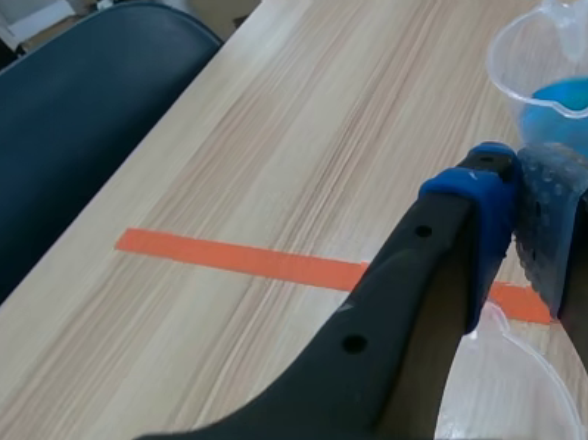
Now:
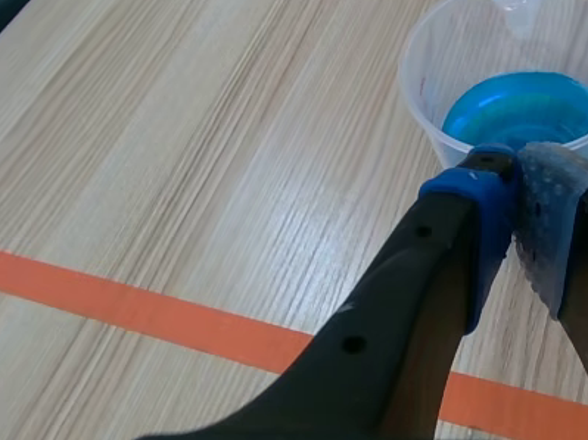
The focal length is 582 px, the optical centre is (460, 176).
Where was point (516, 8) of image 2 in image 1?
[569, 25]
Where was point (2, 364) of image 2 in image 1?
[196, 307]
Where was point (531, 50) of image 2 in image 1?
[582, 58]
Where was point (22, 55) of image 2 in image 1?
[196, 109]
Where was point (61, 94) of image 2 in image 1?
[225, 132]
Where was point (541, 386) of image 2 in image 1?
out of view
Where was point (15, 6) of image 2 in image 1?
[186, 80]
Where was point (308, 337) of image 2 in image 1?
hidden
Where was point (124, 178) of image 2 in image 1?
[277, 182]
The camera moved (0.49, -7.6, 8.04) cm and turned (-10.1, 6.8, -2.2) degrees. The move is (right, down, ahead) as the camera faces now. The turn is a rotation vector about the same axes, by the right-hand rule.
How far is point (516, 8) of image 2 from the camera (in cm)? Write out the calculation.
Match in image 1: (569, 25)
Lens distortion: small
Corrected for the turn = (569, 25) rotated by (10.1, -6.8, 2.2) degrees = (511, -84)
Disparity in y = -84 - 8 = -92 px
Pixels from centre = -84 - 176 = -260 px
Depth = (focal length * move down - pixels from centre * move ahead) / disparity = (582 * (-7.6) - (-260) * 8.04) / (-92) = (-4423.2 - (-2090.4)) / (-92) = -2332.8 / (-92) = 25.4 cm
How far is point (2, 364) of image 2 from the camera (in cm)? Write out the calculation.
Match in image 1: (196, 307)
Lens distortion: too large to triangulate
Depth by eye ~ 27.1 cm
